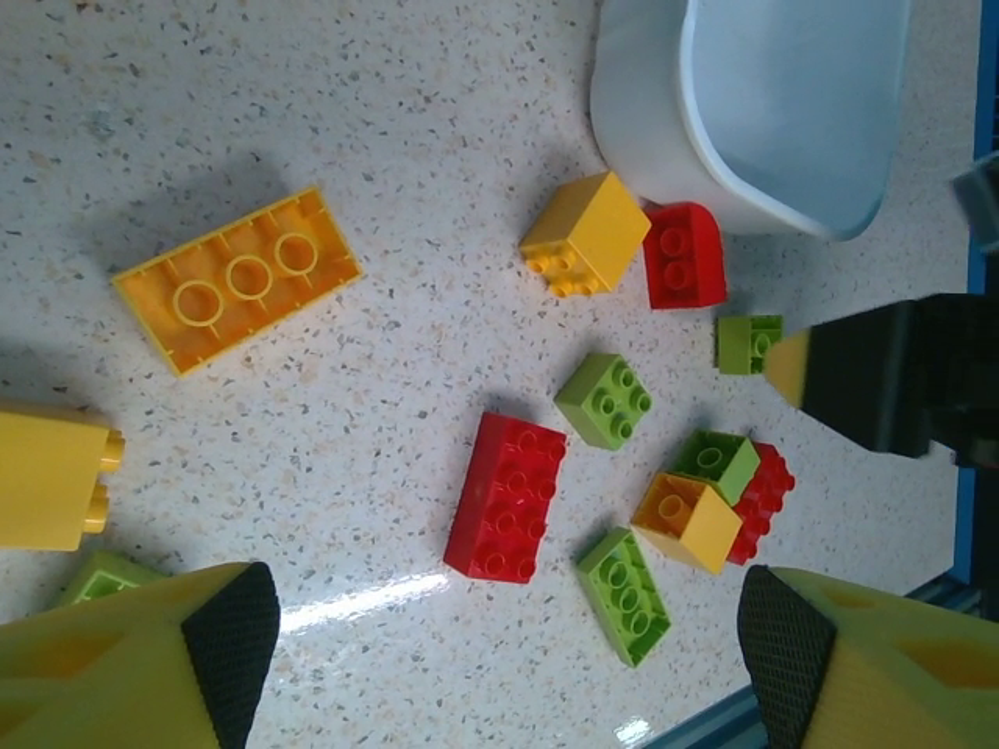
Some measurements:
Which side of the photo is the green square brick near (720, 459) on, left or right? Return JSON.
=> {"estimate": "right"}
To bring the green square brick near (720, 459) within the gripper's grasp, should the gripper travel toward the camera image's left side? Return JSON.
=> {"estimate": "no"}
